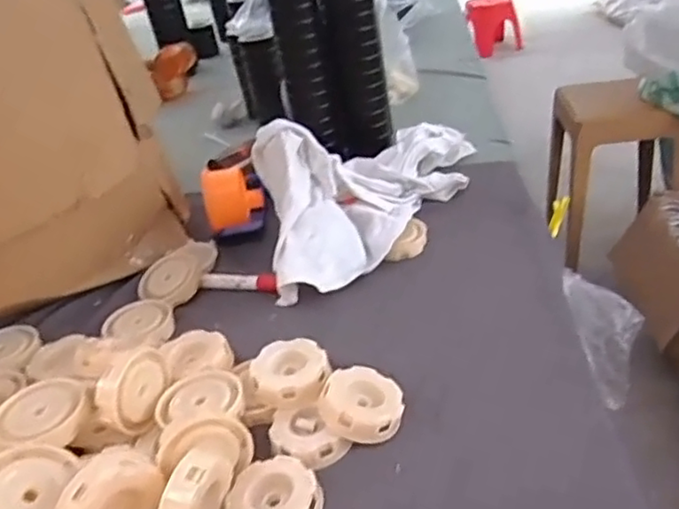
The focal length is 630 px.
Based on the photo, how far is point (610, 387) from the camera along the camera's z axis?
75.9cm

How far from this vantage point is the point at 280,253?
23.91 inches

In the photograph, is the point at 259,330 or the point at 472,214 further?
the point at 472,214

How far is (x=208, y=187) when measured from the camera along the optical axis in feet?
2.57

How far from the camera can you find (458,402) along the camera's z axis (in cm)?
52.7

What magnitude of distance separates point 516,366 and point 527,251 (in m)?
0.18

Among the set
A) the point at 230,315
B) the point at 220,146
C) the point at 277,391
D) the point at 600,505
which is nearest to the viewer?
the point at 600,505

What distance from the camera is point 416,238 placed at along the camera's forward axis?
0.72m

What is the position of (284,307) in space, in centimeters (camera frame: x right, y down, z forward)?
(-5.5, 5.5, 66.1)

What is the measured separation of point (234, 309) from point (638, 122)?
112.2 cm

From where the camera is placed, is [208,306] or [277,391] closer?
[277,391]

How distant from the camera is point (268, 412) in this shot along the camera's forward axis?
528 millimetres

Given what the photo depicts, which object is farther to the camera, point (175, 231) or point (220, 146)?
point (220, 146)

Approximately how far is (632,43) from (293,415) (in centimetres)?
123.6

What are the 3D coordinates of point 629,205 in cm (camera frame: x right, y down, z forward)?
(75.9, -12.9, 159.2)

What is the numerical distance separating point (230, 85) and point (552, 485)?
1.05m

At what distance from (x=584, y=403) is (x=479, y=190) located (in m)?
0.35

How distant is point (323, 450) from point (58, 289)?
1.242 ft

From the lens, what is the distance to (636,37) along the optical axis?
1346 mm

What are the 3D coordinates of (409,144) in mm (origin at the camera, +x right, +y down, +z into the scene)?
(94, -146, 845)

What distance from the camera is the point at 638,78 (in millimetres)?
1387

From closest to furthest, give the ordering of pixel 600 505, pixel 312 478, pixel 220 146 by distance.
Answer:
pixel 600 505 < pixel 312 478 < pixel 220 146

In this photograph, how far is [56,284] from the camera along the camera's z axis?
0.71 metres
